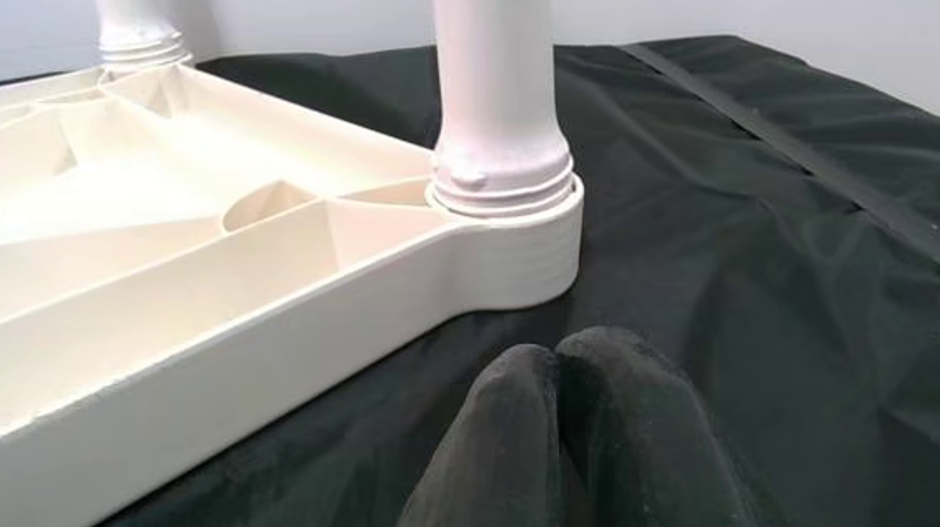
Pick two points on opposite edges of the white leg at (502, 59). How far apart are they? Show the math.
Real span ~ 3.0 cm
Endpoints: (440, 61), (551, 58)
Apparent span = sqrt((551 - 440)**2 + (61 - 58)**2) = 111 px
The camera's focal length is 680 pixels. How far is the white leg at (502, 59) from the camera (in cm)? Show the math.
Distance from the camera = focal length * real span / apparent span = 680 * 3.0 / 111 = 18.4 cm
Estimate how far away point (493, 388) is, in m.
0.079
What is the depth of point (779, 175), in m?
0.280
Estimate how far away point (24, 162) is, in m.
0.298
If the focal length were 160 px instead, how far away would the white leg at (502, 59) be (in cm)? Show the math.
Distance from the camera = focal length * real span / apparent span = 160 * 3.0 / 111 = 4.3 cm
